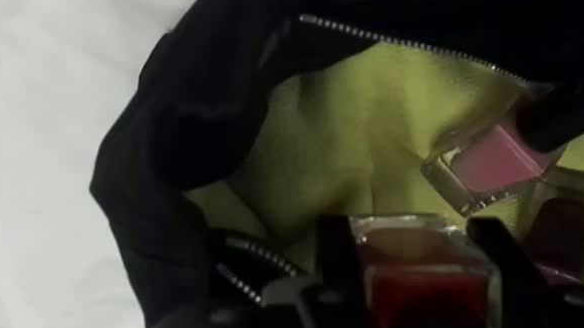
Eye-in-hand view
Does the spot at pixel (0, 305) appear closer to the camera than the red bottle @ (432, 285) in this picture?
No
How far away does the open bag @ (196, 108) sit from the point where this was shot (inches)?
7.0 inches
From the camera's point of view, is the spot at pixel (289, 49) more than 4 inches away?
Yes
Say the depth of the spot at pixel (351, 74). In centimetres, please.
28.4 centimetres
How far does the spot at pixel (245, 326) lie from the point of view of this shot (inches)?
4.8 inches
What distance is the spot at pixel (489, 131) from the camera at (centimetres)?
26.5 centimetres
